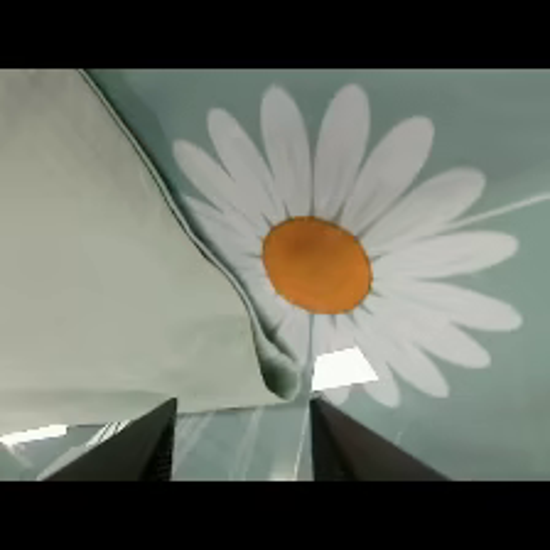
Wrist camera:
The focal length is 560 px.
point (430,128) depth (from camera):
14.5 cm
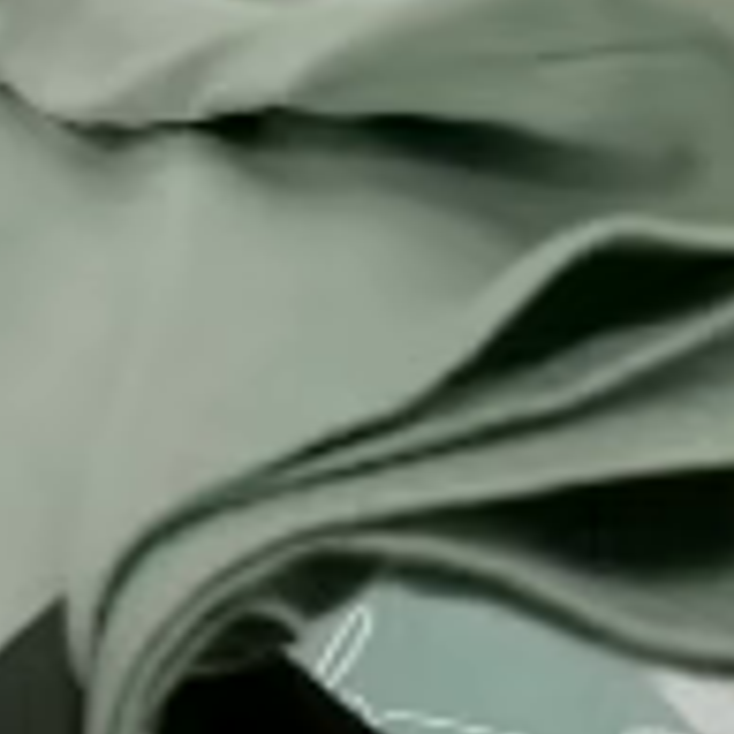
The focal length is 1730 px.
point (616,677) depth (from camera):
45.9 cm
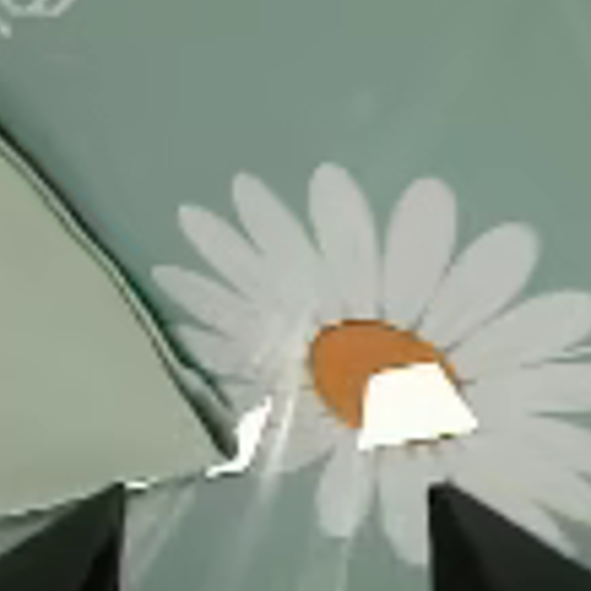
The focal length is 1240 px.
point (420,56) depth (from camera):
24.5 cm
